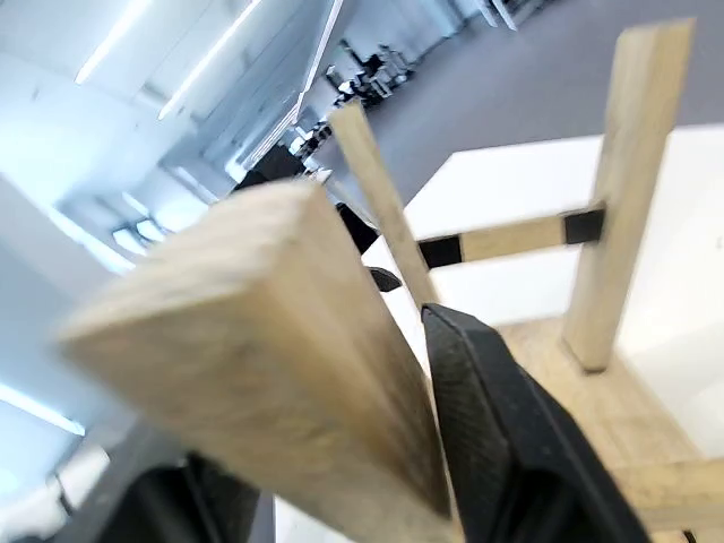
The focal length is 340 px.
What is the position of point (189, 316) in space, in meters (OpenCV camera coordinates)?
(-0.023, 0.003, 0.046)

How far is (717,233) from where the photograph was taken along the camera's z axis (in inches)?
10.76

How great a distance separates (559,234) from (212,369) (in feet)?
0.637

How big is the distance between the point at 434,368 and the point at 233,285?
0.058 m

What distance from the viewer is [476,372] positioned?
63mm

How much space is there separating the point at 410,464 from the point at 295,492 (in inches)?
0.91

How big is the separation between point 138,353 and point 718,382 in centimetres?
30.5

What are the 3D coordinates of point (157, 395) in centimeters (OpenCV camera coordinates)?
(-3.1, 1.6, 5.3)

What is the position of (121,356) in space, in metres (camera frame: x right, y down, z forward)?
(-0.034, 0.009, 0.049)

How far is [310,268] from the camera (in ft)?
0.211

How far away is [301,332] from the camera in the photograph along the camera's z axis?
0.174ft

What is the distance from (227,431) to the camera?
59mm

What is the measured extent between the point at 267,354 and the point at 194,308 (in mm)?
12

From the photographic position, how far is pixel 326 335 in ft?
0.199

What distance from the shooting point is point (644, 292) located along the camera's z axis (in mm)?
288

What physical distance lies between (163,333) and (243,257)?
1.5 cm

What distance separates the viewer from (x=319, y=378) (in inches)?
2.24

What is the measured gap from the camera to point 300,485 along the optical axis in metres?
0.065
